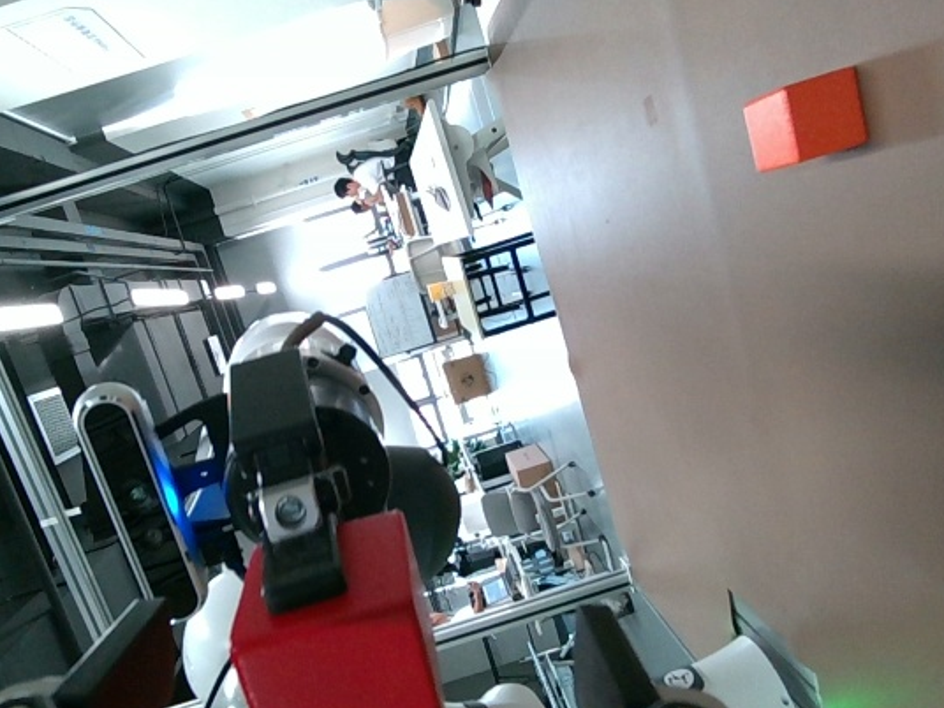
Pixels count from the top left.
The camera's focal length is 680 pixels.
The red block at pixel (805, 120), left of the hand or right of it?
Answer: Looks like right.
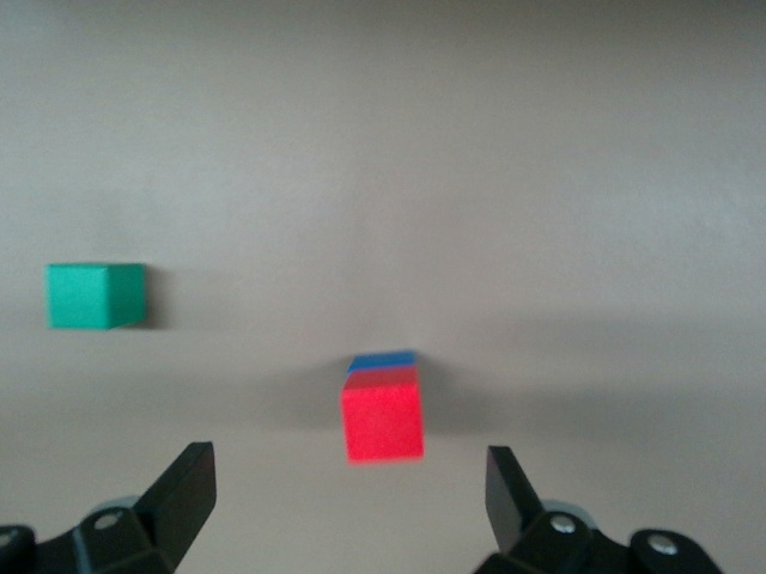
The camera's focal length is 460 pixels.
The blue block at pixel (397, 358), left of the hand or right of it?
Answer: Looks like right.
